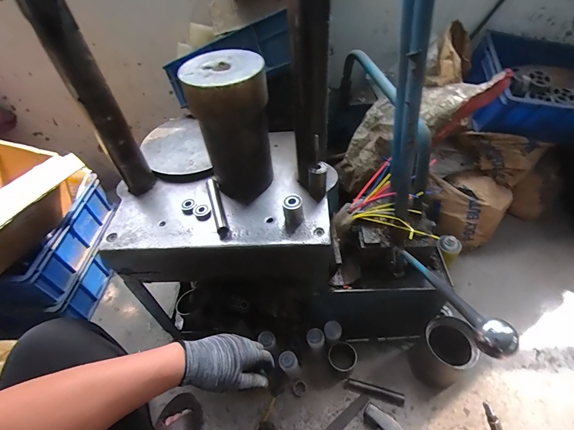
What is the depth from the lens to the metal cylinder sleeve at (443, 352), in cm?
76.9
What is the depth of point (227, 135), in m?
0.56
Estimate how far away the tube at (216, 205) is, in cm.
65.1
